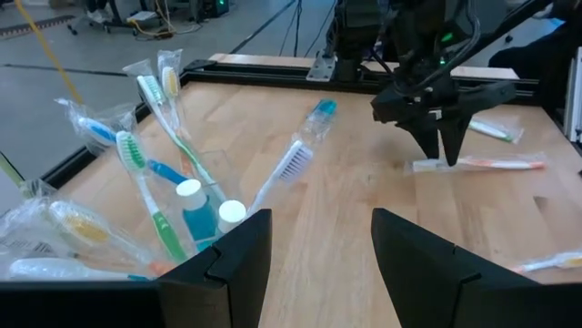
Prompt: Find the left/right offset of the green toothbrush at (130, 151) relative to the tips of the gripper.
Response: From here, 0.127m left.

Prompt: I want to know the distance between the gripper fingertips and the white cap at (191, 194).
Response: Estimated at 0.190m.

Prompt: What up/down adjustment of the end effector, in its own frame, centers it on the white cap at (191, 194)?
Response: The gripper should go 0.060m down.

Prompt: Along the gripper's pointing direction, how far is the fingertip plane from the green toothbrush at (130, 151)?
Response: About 0.103m.

